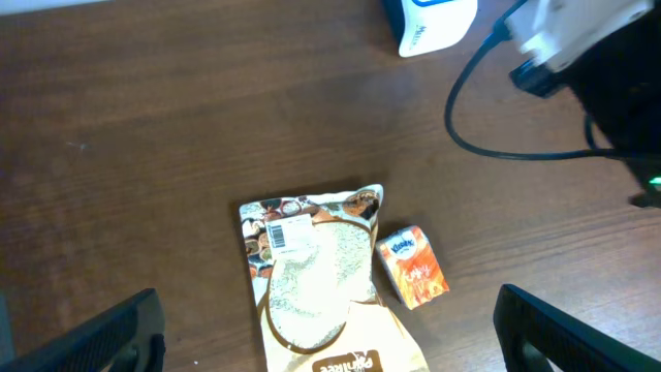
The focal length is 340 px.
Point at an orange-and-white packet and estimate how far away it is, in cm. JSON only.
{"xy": [407, 256], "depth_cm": 34.9}
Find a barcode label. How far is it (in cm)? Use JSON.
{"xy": [290, 230], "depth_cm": 35.8}
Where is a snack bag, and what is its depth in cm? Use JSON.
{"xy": [334, 331], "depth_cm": 34.1}
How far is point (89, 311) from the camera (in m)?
0.33
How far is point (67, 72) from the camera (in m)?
0.37
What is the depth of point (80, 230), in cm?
34.6
